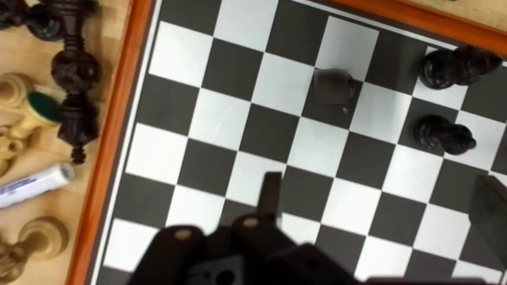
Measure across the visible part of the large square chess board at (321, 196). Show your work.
Physical span: about 30.1 cm
Edges: (121, 143), (482, 240)
Span in pixels = sqrt((482 - 121)^2 + (240 - 143)^2) = 374 px
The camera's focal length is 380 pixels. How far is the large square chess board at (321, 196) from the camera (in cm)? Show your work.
Distance = focal length * physical span / span in pixels = 380 * 30.1 / 374 = 30.6 cm
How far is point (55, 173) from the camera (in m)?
0.29
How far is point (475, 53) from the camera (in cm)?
22.7
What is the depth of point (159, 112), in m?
0.29
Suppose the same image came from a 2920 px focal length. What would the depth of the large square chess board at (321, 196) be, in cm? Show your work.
Distance = focal length * physical span / span in pixels = 2920 * 30.1 / 374 = 235.0 cm
